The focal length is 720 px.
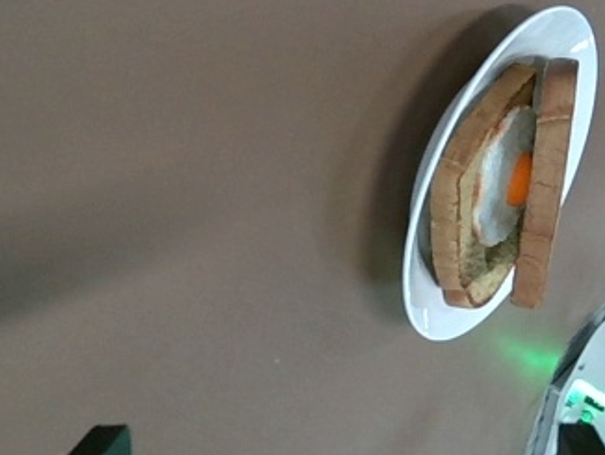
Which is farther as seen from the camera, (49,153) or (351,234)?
(351,234)

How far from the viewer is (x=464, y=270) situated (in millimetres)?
433

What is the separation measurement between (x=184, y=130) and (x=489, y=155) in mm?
194

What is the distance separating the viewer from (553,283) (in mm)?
728

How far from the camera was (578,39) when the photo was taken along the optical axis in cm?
43.2

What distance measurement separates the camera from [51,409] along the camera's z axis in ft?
0.933

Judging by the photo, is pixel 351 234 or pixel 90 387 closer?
pixel 90 387

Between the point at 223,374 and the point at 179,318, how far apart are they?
0.172 feet

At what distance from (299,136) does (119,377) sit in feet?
0.410

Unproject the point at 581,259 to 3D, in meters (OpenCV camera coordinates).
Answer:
(0.312, 0.036, 0.776)

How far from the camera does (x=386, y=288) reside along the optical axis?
44.5 cm

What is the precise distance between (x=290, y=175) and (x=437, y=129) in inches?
3.76

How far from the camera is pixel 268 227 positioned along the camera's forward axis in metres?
0.335

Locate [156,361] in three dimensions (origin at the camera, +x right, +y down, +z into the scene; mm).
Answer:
(-60, 55, 317)

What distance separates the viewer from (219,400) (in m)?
0.362

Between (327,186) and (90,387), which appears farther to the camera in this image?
(327,186)

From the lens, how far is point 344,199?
0.369 metres
